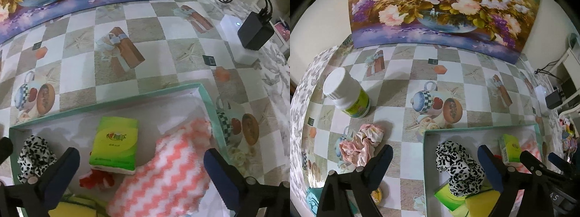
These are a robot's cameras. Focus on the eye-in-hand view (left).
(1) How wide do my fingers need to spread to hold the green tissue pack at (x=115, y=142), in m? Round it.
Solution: about 0.05 m
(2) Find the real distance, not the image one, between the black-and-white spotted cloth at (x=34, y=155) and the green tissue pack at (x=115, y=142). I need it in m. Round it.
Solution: about 0.11 m
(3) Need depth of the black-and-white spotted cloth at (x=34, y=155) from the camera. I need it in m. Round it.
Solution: about 0.15 m
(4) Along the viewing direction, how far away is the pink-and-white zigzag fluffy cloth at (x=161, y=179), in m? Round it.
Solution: about 0.13 m
